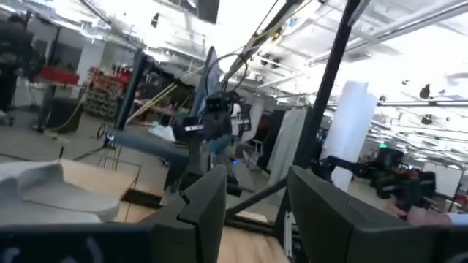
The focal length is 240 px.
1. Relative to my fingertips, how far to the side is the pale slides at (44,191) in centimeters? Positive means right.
-32.1
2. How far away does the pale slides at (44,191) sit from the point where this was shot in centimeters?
37.8
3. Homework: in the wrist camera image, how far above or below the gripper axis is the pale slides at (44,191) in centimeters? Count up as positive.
-16.2
